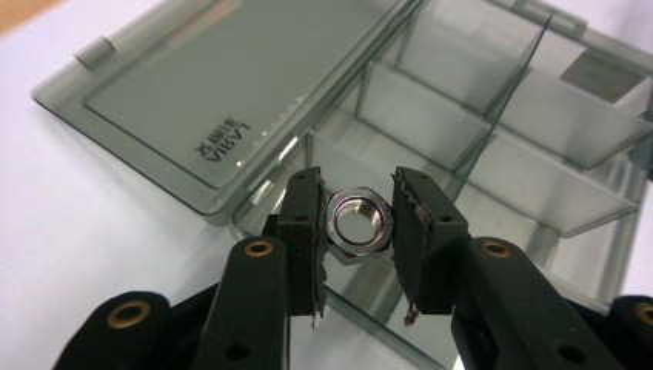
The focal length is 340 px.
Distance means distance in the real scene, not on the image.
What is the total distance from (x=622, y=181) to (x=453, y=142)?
111 millimetres

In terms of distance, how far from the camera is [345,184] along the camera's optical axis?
154mm

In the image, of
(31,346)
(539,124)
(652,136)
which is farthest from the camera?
(539,124)

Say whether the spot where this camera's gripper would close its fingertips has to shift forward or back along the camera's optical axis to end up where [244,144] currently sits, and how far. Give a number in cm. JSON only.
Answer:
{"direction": "forward", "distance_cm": 4.5}

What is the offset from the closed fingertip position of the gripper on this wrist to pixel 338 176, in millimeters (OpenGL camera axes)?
(-4, 11, -40)

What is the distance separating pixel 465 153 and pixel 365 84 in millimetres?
60

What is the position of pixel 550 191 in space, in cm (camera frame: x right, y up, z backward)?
(10.4, -0.3, -15.4)

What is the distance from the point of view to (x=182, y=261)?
6.01 inches

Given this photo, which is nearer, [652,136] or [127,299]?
[127,299]

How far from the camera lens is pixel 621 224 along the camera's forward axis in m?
0.18

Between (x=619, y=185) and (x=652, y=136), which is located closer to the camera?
(x=652, y=136)

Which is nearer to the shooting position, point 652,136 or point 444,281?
point 444,281

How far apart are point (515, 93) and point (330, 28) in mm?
121

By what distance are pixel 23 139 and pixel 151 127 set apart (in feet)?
0.21

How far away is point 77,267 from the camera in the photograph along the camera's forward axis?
148 mm

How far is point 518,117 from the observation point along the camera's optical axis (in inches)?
7.49

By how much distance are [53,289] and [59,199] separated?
1.70 inches

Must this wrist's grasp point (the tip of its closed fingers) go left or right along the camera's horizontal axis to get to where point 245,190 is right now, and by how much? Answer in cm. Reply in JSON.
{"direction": "left", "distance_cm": 4.2}

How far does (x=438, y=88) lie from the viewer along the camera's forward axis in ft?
0.68

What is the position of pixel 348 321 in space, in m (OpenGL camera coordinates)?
(0.010, -0.060, -0.147)

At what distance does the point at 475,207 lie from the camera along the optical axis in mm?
175

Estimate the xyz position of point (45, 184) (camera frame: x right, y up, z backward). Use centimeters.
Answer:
(-13.9, 0.1, -16.3)

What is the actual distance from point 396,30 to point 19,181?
20.7 centimetres

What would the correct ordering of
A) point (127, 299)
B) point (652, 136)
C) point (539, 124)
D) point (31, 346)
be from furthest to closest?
point (539, 124) → point (652, 136) → point (31, 346) → point (127, 299)

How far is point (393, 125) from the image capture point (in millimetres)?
181

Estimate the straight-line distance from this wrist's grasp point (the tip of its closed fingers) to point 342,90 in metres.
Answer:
0.07

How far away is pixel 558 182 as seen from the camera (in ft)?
0.49
